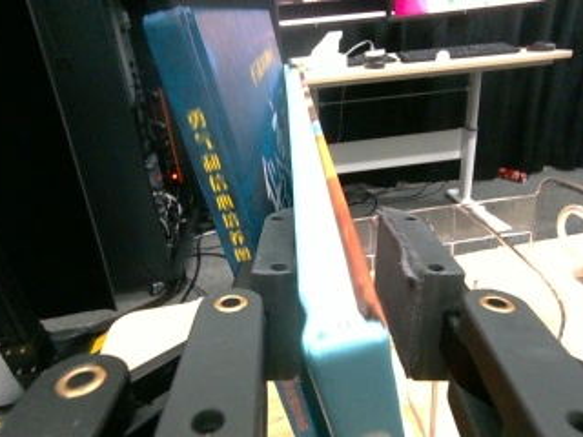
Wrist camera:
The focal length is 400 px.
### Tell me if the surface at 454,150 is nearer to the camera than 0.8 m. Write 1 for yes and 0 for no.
0

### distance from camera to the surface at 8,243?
1.166 m.

